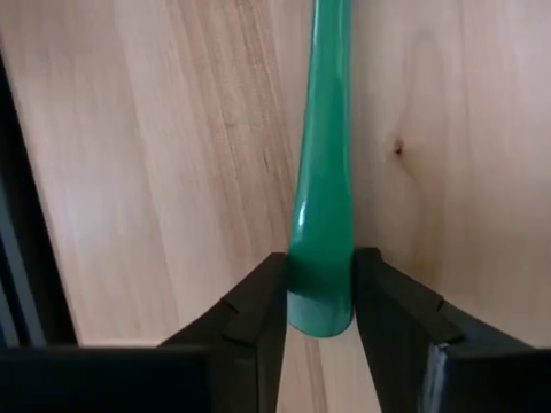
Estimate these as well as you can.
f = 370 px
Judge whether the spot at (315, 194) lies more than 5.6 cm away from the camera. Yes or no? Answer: Yes.
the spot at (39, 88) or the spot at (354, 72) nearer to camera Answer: The spot at (354, 72).
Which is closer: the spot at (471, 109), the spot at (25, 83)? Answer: The spot at (471, 109).
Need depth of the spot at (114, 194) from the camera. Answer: 12.1 cm.
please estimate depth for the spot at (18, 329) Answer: 13.7 cm.
